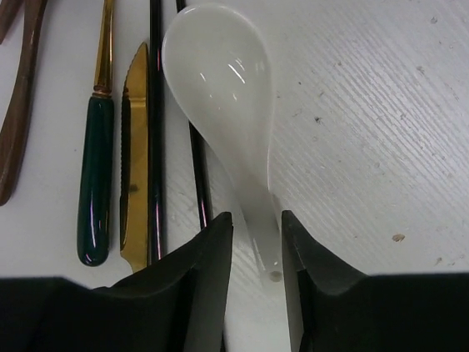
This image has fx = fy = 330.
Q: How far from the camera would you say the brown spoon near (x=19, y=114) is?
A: ~149 millimetres
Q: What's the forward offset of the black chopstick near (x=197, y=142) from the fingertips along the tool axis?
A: ~28 millimetres
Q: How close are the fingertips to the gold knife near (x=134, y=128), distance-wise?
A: ~70 millimetres
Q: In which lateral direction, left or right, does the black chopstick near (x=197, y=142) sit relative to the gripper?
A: left
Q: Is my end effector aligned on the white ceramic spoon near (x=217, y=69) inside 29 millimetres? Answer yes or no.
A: no
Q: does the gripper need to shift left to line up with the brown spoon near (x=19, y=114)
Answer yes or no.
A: yes
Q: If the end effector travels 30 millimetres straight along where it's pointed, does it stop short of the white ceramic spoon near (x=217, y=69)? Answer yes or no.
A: yes
